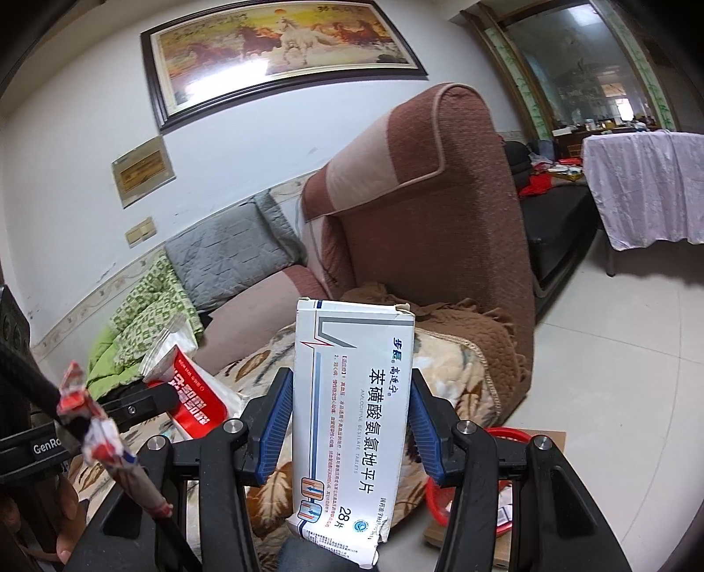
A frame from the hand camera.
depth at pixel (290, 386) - 11.1 centimeters
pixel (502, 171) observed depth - 48.9 centimeters
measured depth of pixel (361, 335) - 10.9 centimeters
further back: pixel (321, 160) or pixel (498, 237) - pixel (321, 160)
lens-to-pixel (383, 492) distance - 9.4 centimeters
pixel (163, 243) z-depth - 106.4 centimeters
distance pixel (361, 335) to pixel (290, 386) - 3.8 centimeters
